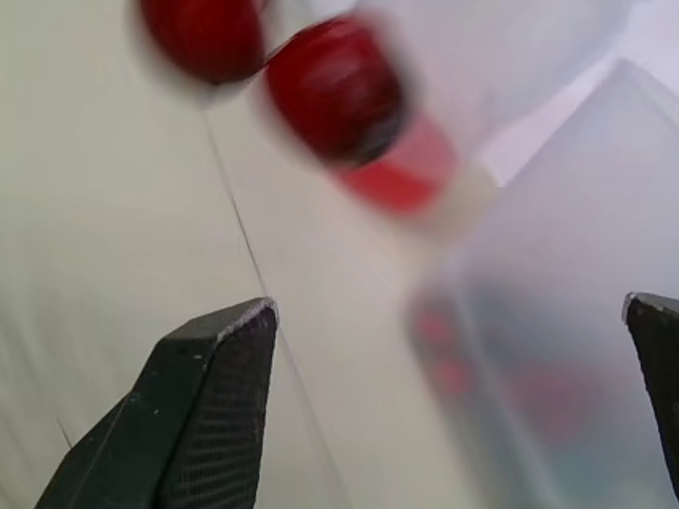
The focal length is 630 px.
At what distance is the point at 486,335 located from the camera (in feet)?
1.269

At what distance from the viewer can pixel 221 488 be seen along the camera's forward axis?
71mm

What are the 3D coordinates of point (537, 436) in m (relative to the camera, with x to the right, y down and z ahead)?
(0.114, 0.104, 0.347)

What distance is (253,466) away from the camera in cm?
8.6

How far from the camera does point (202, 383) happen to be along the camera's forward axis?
0.069 meters

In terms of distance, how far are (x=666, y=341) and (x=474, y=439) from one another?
317 mm

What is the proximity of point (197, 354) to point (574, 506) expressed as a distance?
0.313 metres

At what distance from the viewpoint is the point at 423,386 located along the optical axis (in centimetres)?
41.6

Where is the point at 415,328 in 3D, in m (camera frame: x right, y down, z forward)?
(0.053, 0.052, 0.432)

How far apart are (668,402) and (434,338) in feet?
1.109

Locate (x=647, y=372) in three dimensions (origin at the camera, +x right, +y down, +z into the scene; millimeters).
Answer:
(47, 18, 91)

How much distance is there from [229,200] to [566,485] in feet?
0.864

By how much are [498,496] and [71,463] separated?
1.129 ft

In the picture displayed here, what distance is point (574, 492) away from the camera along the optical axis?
324 mm

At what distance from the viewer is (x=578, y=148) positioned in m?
0.356

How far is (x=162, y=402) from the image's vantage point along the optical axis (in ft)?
0.218

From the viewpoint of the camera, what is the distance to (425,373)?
418 mm
